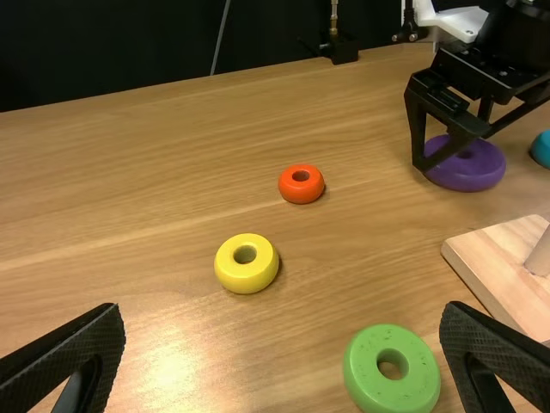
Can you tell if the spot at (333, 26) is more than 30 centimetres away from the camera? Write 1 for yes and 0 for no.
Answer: 1
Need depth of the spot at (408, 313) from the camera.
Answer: Approx. 22.7 centimetres.
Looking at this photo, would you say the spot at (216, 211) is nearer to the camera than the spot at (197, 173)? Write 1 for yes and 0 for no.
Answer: 1
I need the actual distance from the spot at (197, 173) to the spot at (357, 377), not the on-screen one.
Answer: Approx. 26.0 centimetres.
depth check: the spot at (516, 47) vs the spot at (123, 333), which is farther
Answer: The spot at (516, 47).
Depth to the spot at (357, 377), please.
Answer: Approx. 18.2 centimetres.
